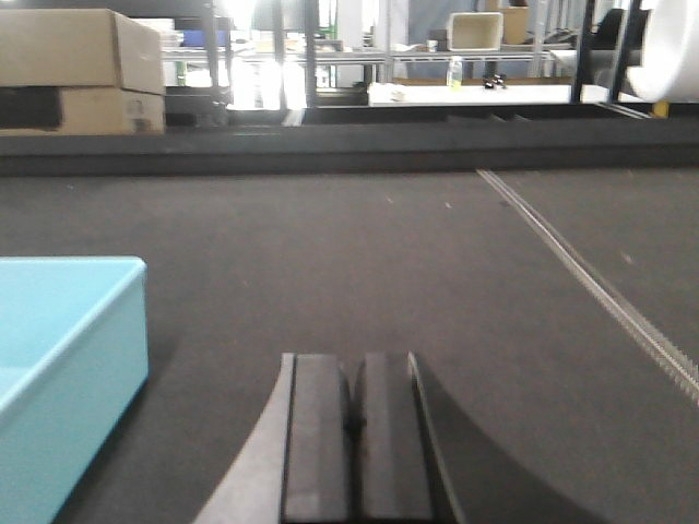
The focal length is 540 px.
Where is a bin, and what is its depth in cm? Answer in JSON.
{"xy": [55, 361], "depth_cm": 30.5}
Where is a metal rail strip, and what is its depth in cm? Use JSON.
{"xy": [595, 288], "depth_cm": 57.6}
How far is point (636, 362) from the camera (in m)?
0.455
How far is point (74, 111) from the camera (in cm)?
98.9
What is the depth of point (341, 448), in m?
0.086
